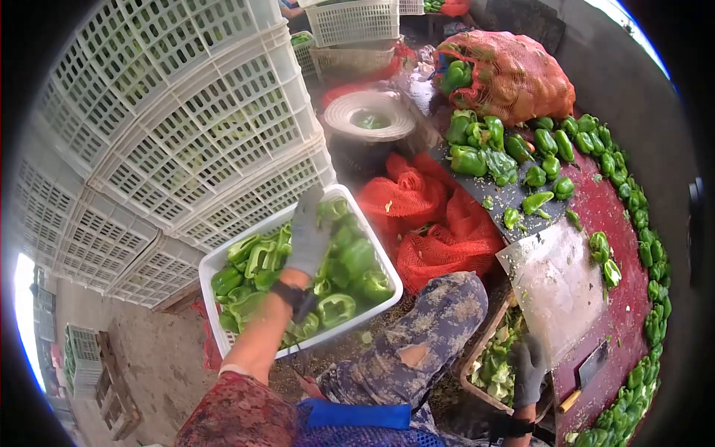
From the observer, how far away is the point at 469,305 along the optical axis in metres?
0.304

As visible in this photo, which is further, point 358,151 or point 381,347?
point 358,151

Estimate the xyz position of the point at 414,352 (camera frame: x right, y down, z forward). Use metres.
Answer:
(0.087, 0.175, 0.305)

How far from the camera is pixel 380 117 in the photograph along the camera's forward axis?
0.779 meters

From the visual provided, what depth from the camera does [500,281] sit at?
515 millimetres

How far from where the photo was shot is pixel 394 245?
2.608 feet

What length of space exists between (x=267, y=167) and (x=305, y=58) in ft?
3.883

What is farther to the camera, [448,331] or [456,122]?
[456,122]

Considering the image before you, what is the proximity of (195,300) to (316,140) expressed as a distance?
2.651 feet

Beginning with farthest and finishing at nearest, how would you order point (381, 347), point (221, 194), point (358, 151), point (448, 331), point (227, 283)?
point (358, 151)
point (227, 283)
point (221, 194)
point (381, 347)
point (448, 331)

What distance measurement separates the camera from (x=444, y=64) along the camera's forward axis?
533 millimetres

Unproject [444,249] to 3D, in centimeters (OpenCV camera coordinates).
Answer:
(24.3, 3.8, 60.2)

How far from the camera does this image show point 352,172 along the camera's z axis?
0.894m

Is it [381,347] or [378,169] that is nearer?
[381,347]

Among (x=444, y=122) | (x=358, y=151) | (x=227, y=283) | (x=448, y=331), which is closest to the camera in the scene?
(x=448, y=331)

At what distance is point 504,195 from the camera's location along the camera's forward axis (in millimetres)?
536

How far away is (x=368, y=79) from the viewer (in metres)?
1.047

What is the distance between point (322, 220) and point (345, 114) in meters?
0.560

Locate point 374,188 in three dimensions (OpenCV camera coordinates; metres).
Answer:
(0.060, -0.152, 0.728)

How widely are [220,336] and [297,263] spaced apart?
1.211 feet

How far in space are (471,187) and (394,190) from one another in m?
0.237

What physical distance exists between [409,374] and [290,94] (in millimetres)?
529

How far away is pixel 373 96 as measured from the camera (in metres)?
0.816
